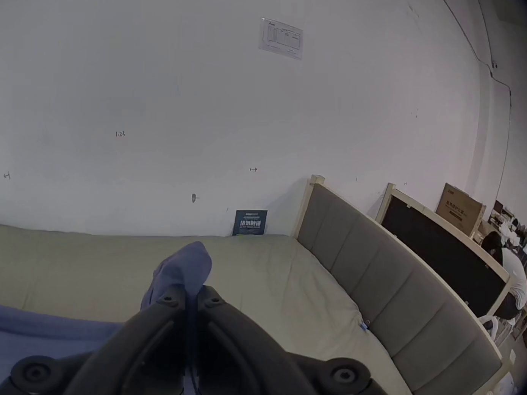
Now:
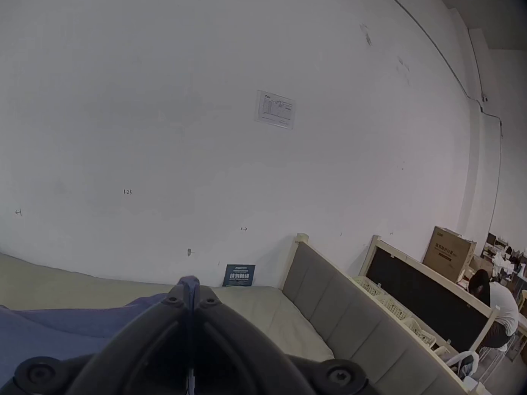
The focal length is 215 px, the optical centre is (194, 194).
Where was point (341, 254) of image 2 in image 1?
[360, 199]
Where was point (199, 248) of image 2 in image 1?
[204, 193]
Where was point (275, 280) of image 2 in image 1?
[289, 227]
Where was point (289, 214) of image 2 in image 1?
[302, 154]
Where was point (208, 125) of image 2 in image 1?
[206, 55]
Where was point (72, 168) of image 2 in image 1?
[58, 117]
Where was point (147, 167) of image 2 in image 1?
[140, 105]
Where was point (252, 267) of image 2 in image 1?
[264, 213]
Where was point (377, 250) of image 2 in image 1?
[393, 199]
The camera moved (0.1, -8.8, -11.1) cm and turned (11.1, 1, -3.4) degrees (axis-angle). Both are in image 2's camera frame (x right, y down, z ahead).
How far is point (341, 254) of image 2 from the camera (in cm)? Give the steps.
In image 1: (360, 199)
Lens distortion: too large to triangulate
Depth ≈ 124.7 cm
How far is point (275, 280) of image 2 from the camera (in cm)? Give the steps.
In image 1: (289, 227)
Lens distortion: too large to triangulate
Depth ≈ 119.3 cm
